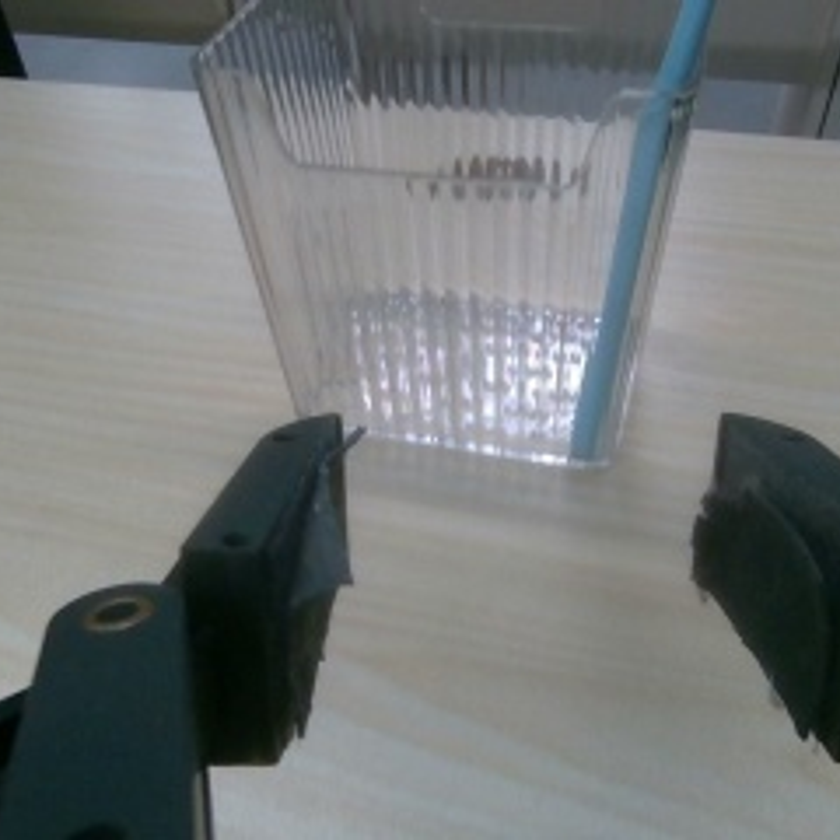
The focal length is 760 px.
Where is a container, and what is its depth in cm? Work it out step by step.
Position in the image: (456, 246)
Edge pixels: (243, 232), (666, 232)
Size in the image = 666 − 243 = 423 px
Physical size ≈ 10.5 cm
Depth = focal length × physical size / size in the image = 760 × 10.5 / 423 = 18.9 cm
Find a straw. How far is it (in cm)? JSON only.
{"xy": [631, 246], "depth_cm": 17.2}
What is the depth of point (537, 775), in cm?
15.8
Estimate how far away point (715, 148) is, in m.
0.396
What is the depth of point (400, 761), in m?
0.161
